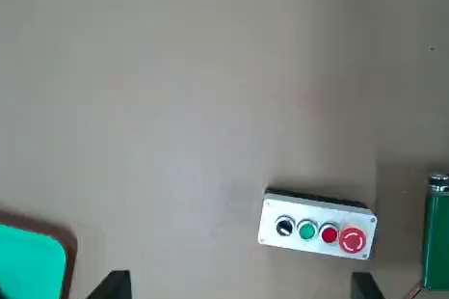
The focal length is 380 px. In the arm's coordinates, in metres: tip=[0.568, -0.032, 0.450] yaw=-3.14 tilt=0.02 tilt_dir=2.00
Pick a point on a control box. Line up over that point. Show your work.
Control box: pixel (317, 229)
Spot straight below the gripper: (261, 147)
Offset right in the image ≈ 0.084 m
Offset up in the image ≈ -0.112 m
Image right, in the arm's axes = (cos(yaw), sin(yaw)) = (cos(-3.14), sin(-3.14)) = (-1.000, -0.002)
Image up, in the arm's axes = (-sin(yaw), cos(yaw)) = (0.002, -1.000)
Move = offset right × image right + offset up × image up = 0.084 × (-1.000, -0.002) + (-0.112) × (0.002, -1.000) = (-0.084, 0.112) m
Target = tip + move = (0.568, -0.032) + (-0.084, 0.112) = (0.484, 0.080) m
Length of the move = √((-0.084)² + 0.112²) = 0.140 m
Lined up to begin with (within 0.02 m)? 0.140 ≥ 0.02, so no
